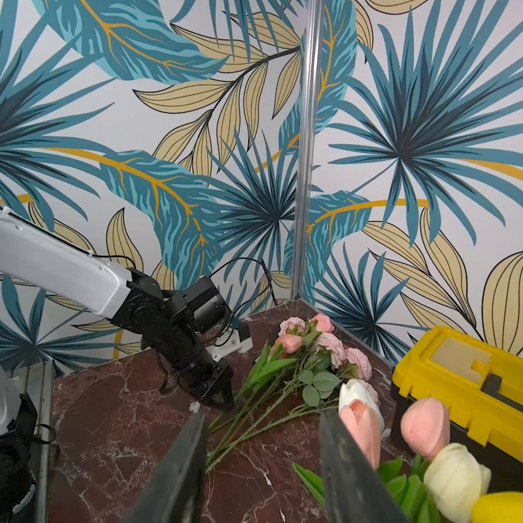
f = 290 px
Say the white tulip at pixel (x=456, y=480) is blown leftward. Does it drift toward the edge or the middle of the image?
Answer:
The middle.
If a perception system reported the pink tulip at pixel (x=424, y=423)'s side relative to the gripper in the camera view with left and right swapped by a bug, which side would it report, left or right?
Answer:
Left.
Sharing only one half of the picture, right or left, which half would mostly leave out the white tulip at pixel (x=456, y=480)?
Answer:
Left.
